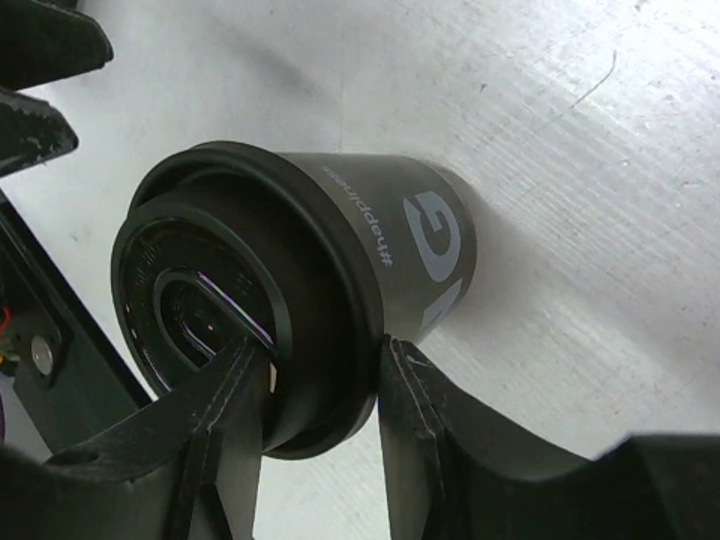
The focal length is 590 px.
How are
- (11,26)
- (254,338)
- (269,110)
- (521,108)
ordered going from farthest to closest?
(269,110), (521,108), (11,26), (254,338)

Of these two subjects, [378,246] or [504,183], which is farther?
[504,183]

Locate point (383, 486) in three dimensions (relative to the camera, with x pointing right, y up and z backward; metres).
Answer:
(0.010, -0.098, -0.270)

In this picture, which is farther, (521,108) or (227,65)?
(227,65)

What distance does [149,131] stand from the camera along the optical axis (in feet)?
1.05

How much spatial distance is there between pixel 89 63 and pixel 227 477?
13.4cm

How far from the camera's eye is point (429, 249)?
17.5cm

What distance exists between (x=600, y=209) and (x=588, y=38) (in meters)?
0.05

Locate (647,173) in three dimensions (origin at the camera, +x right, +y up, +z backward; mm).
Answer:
(88, 30, -184)

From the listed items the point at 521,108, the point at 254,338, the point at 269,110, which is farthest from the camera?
the point at 269,110

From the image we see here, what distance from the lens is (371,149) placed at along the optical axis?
239 millimetres

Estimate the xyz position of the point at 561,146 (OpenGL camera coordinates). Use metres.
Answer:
(0.066, 0.041, -0.197)

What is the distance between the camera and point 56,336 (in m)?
0.41

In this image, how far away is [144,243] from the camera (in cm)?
15.4

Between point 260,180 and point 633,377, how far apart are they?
0.14 meters

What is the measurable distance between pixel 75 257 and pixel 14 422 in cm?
21.5

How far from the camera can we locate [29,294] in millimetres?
422

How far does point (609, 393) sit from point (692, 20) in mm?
118

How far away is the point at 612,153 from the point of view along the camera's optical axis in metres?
0.19

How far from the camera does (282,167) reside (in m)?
0.14

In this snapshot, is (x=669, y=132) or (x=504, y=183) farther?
(x=504, y=183)

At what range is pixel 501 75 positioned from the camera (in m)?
0.20

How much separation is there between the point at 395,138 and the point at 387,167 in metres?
0.05
